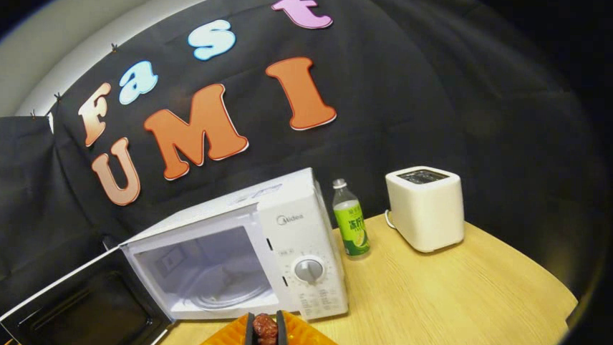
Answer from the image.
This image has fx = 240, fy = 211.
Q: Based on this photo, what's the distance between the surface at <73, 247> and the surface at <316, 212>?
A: Estimated: 1.177m.
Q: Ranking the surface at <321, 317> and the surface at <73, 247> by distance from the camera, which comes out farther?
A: The surface at <73, 247>, I'd say.
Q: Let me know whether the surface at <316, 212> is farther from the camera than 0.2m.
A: yes
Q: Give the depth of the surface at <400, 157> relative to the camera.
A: Roughly 0.750m.
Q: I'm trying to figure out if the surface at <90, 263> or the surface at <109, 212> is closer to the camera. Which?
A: The surface at <90, 263> sits closer.
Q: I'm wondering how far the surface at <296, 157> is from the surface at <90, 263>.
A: I'd say 0.663m.
